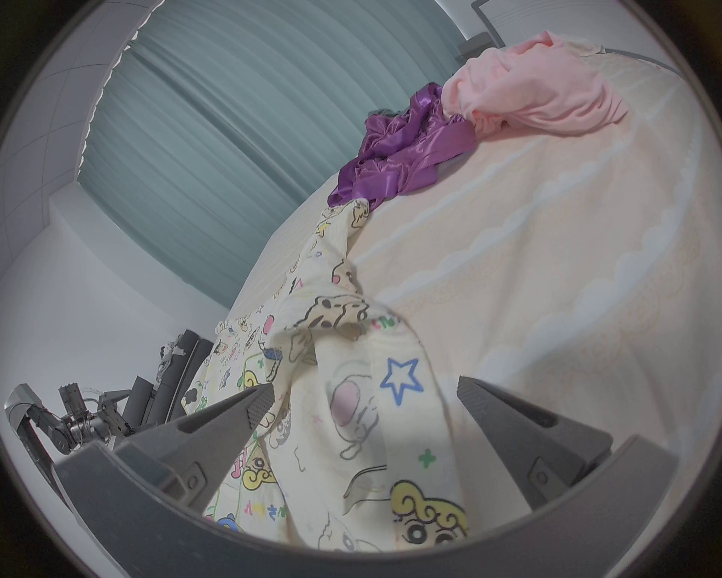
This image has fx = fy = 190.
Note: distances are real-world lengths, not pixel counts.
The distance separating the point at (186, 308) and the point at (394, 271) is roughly 233.1 cm.
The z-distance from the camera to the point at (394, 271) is 15.6 cm.
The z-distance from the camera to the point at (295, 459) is 10.0 cm.
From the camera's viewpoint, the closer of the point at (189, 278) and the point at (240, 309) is the point at (240, 309).
